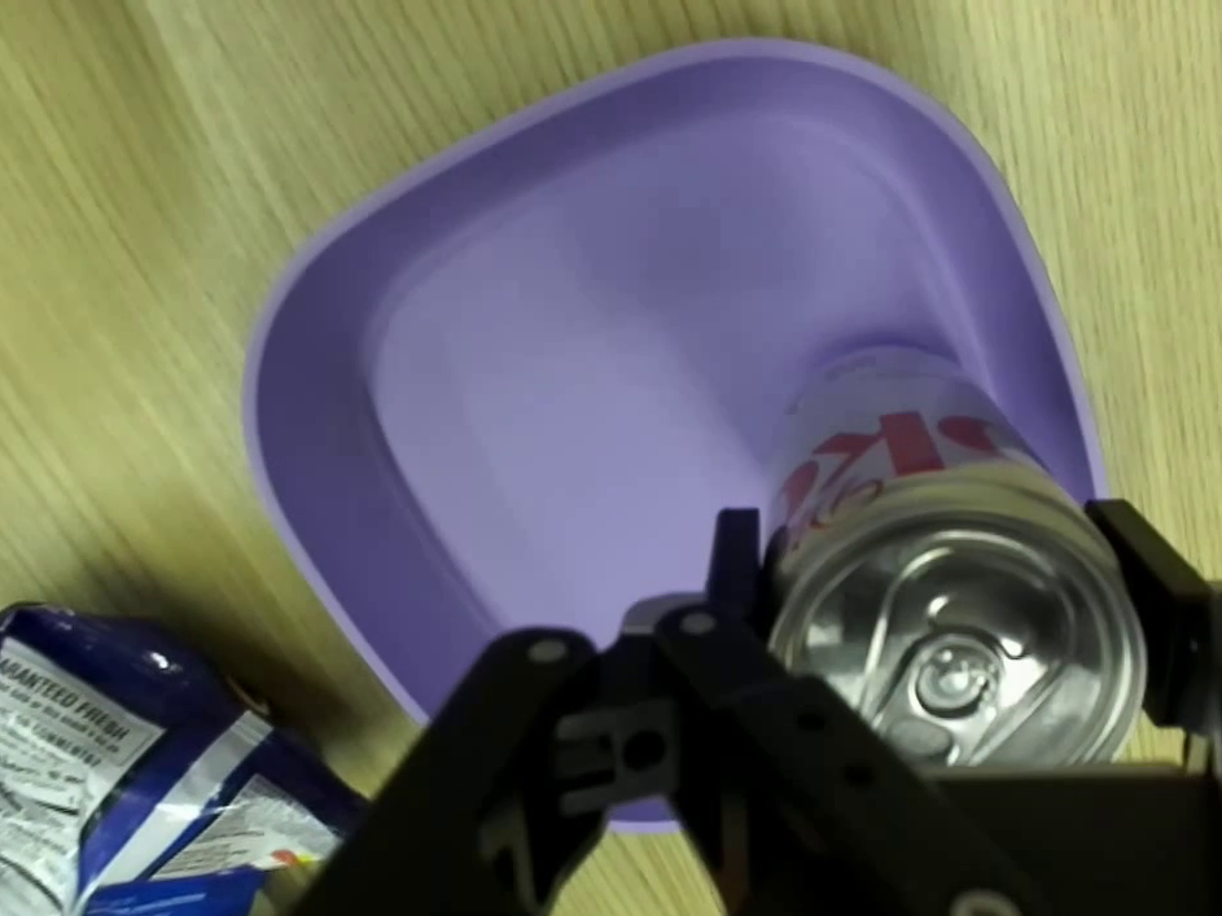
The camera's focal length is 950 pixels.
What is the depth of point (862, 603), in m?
0.138
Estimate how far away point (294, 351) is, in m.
0.214
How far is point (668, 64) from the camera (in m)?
0.187
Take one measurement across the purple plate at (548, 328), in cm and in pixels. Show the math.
Actual size ≈ 17.9 cm
Opposite edges: (258, 482), (1023, 226)
Apparent size = √((1023 - 258)² + (482 - 226)²) = 807 px
